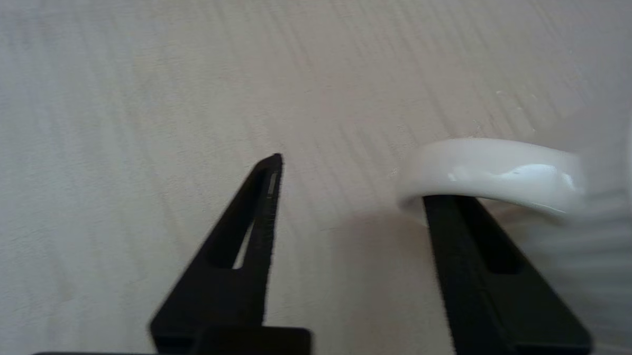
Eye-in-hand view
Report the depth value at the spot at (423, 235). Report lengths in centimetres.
About 16.2 cm.
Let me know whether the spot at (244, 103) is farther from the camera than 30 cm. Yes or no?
No.
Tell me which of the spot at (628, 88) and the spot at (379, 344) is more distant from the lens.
Farther: the spot at (628, 88)
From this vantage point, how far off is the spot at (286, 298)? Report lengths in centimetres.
It's 14.3 cm away.
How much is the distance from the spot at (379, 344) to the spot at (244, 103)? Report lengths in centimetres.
12.4 cm or so.
